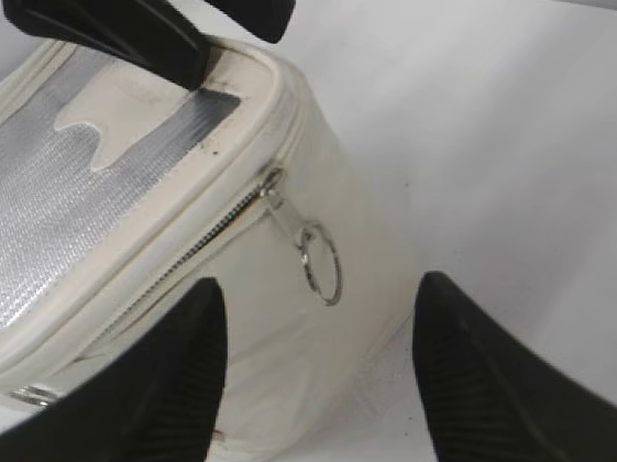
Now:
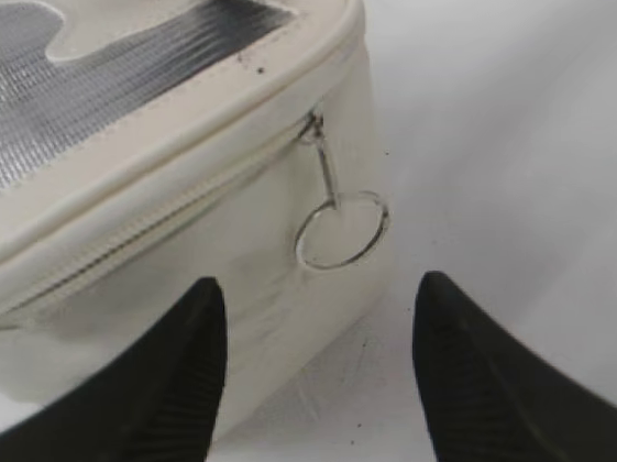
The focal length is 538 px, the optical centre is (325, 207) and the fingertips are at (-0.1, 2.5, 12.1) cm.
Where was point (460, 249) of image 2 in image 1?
[479, 254]
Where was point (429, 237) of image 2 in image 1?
[450, 247]
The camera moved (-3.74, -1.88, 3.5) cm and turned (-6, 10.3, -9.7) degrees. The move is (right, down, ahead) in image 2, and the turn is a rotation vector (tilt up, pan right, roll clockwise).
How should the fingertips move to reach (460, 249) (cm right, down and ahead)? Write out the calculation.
In image 1: (479, 254)
Lens distortion: small
Without the rotation = (479, 254) rotated by (6, -10.3, 9.7) degrees = (373, 213)
Parallax in x = 373 − 460 = -87 px
Pixels from centre = 373 − 325 = 48 px
Depth = (focal length × move right − pixels from centre × move ahead) ÷ parallax = (538 × (-3.74) − 48 × 3.5) ÷ (-87) = (-2012.12 − 168) ÷ (-87) = -2180.12 ÷ (-87) = 25.1 cm
Right of the camera = (x − centre x) × depth ÷ focal length = (460 − 325) × 25.1 ÷ 538 = 6.3 cm
Down from the camera = (y − centre y) × depth ÷ focal length = (249 − 207) × 25.1 ÷ 538 = 2.0 cm
From the fingertips = (right, down, depth) − fingertips = (6.3, 2.0, 25.1) − (-0.1, 2.5, 12.1) = (6.4, -0.5, 13.0) cm
Between the fingers? no
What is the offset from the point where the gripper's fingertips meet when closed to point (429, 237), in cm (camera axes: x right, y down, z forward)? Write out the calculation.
In image 1: (450, 247)
Lens distortion: small
Without the rotation = (450, 247) rotated by (6, -10.3, 9.7) degrees = (348, 202)
Parallax in x = 348 − 429 = -81 px
Pixels from centre = 348 − 325 = 23 px
Depth = (focal length × move right − pixels from centre × move ahead) ÷ parallax = (538 × (-3.74) − 23 × 3.5) ÷ (-81) = (-2012.12 − 80.5) ÷ (-81) = -2092.62 ÷ (-81) = 25.8 cm
Right of the camera = (x − centre x) × depth ÷ focal length = (429 − 325) × 25.8 ÷ 538 = 5.0 cm
Down from the camera = (y − centre y) × depth ÷ focal length = (237 − 207) × 25.8 ÷ 538 = 1.4 cm
From the fingertips = (right, down, depth) − fingertips = (5.0, 1.4, 25.8) − (-0.1, 2.5, 12.1) = (5.1, -1.1, 13.7) cm
Between the fingers? no
